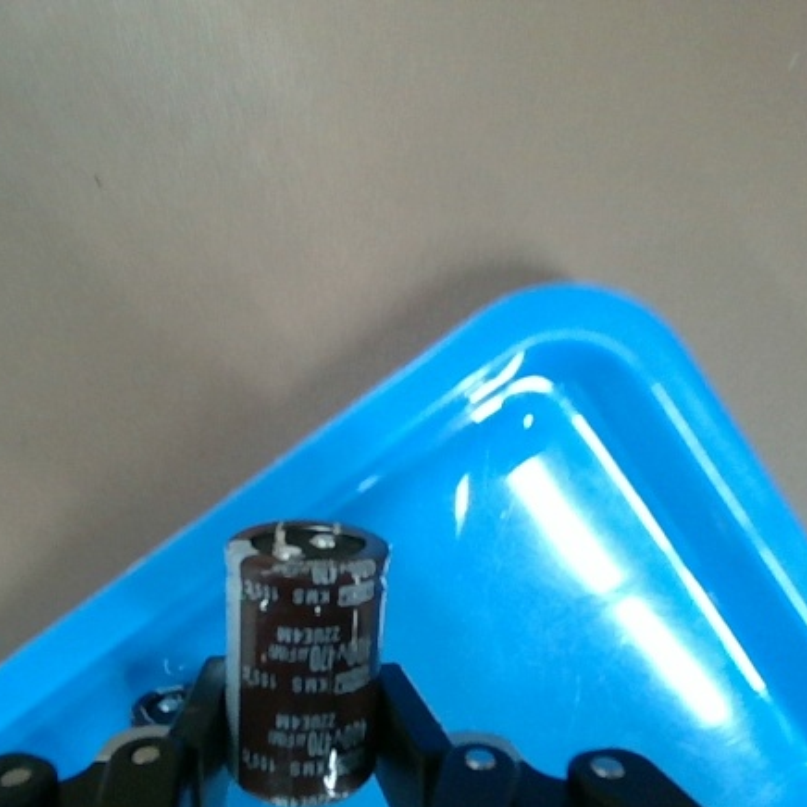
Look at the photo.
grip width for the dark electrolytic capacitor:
3 cm
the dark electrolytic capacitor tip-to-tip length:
5 cm
